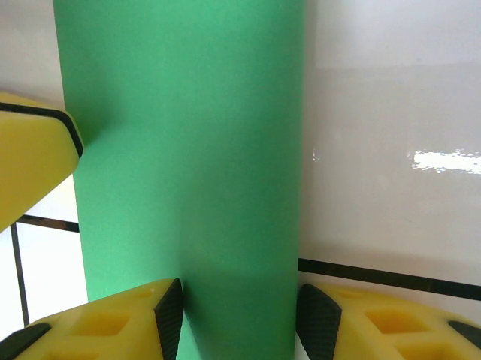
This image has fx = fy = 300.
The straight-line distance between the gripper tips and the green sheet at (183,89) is 6.3 centimetres.
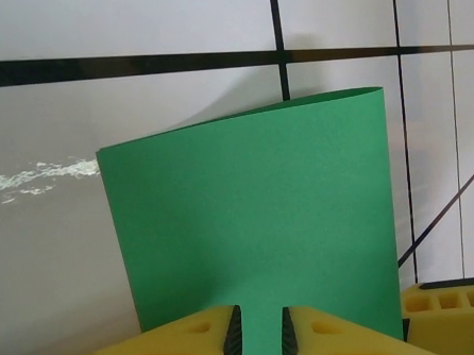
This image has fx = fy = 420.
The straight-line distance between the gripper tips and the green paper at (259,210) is 2.7 centimetres.
